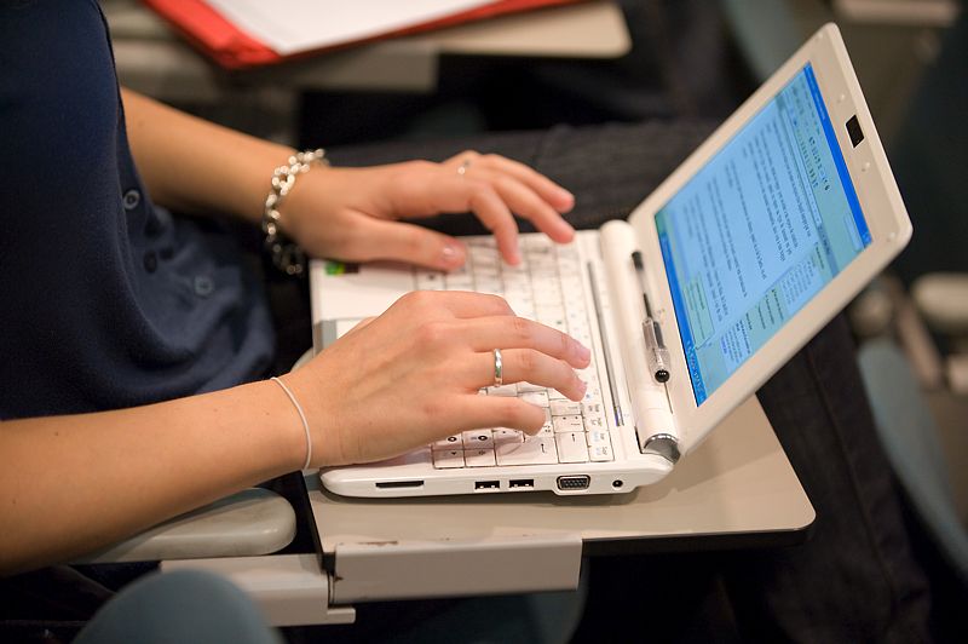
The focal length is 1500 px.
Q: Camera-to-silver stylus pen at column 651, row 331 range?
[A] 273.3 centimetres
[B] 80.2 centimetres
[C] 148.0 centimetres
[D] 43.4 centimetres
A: B
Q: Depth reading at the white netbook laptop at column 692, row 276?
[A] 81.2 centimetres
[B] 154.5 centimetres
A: A
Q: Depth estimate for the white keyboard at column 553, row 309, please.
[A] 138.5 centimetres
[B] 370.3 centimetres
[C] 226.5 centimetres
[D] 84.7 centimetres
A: D
